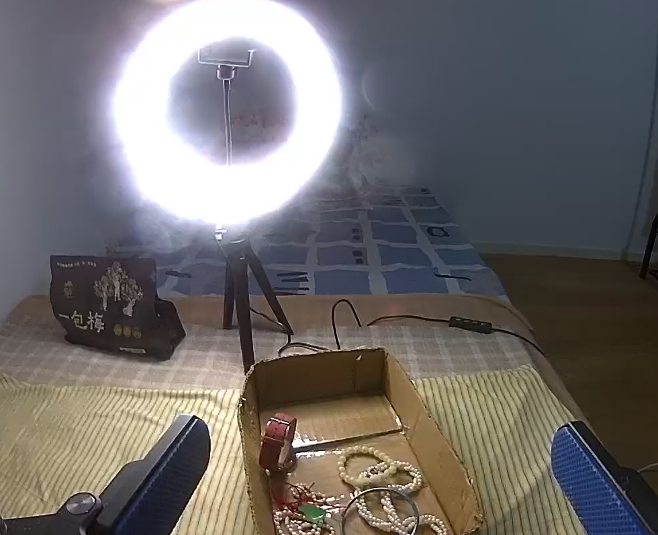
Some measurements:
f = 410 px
What's nearer the camera in this picture, the striped blanket at (x=119, y=435) or the cardboard box at (x=445, y=476)?
[1] the striped blanket
[2] the cardboard box
[2]
Give me the depth of the upright red watch at (x=277, y=440).
[1] 35.8 centimetres
[2] 67.3 centimetres
[1]
i need the depth for the dark bag at (x=113, y=318)
[1] 56.6 centimetres
[2] 38.4 centimetres
[1]
Along the viewing direction, how far away is the surface at (x=295, y=464)?
[1] 21.0 centimetres
[2] 73.2 centimetres
[3] 39.2 centimetres
[3]
Estimate the real-world distance between the upright red watch at (x=277, y=440) and the striped blanket at (x=119, y=435).
[1] 14.3 centimetres
[2] 22.2 centimetres
[2]
Depth estimate for the surface at (x=609, y=329), please.
[1] 74.5 centimetres
[2] 45.0 centimetres
[3] 123.3 centimetres
[4] 204.1 centimetres
[3]
